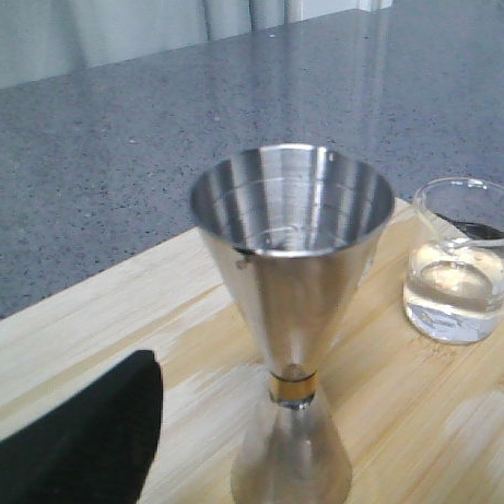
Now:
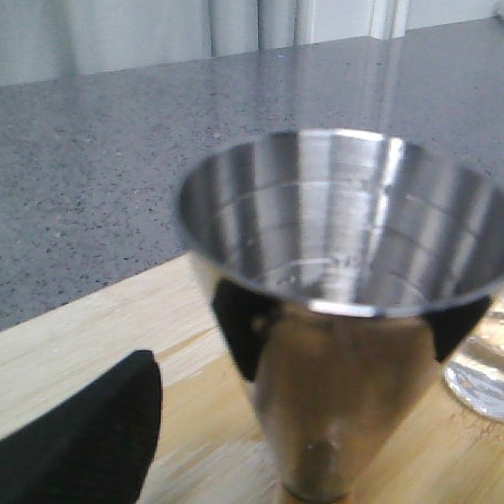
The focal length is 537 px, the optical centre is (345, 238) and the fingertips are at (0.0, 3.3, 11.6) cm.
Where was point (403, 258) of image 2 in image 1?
[333, 221]
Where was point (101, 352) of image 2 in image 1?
[136, 305]
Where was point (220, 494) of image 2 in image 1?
[234, 399]
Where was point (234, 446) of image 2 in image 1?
[243, 368]
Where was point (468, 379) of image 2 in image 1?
[428, 315]
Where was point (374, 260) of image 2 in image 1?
[318, 225]
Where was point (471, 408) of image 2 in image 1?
[427, 335]
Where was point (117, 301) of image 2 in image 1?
[145, 266]
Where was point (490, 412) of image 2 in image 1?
[441, 337]
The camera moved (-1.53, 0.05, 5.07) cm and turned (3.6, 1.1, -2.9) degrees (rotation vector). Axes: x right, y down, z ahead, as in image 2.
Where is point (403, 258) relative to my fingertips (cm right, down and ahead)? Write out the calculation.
In image 1: (333, 221)
Lens distortion: small
With the camera's turn undone = (333, 221) rotated by (-3.6, -1.1, 2.9) degrees = (323, 254)
Parallax in x = 323 - 403 = -80 px
Pixels from centre = 323 - 345 = -22 px
Depth = (focal length * move right - pixels from centre * move ahead) / parallax = (537 * (-1.53) - (-22) * 5.07) / (-80) = (-821.61 - (-111.54)) / (-80) = -710.07 / (-80) = 8.9 cm
Right of the camera = (x - centre x) * depth / focal length = (403 - 345) * 8.9 / 537 = 1.0 cm
Down from the camera = (y - centre y) * depth / focal length = (258 - 238) * 8.9 / 537 = 0.3 cm
From the fingertips = (right, down, depth) - fingertips = (1.0, 0.3, 8.9) - (0.0, 3.3, 11.6) = (1.0, -3.0, -2.7) cm
Would closing now pinch that exact spot? no
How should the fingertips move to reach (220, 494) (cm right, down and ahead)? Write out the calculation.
In image 1: (234, 399)
Lens distortion: small
With the camera's turn undone = (234, 399) rotated by (-3.6, -1.1, 2.9) degrees = (212, 431)
Parallax in y = 431 - 494 = -63 px
Pixels from centre = 431 - 238 = 193 px
Depth = (focal length * move down - pixels from centre * move ahead) / parallax = (537 * 0.05 - 193 * 5.07) / (-63) = (26.85 - 978.51) / (-63) = -951.66 / (-63) = 15.1 cm
Right of the camera = (x - centre x) * depth / focal length = (220 - 345) * 15.1 / 537 = -3.5 cm
Down from the camera = (y - centre y) * depth / focal length = (494 - 238) * 15.1 / 537 = 7.2 cm
From the fingertips = (right, down, depth) - fingertips = (-3.5, 7.2, 15.1) - (0.0, 3.3, 11.6) = (-3.5, 3.9, 3.5) cm
Would closing now pinch that exact spot? no
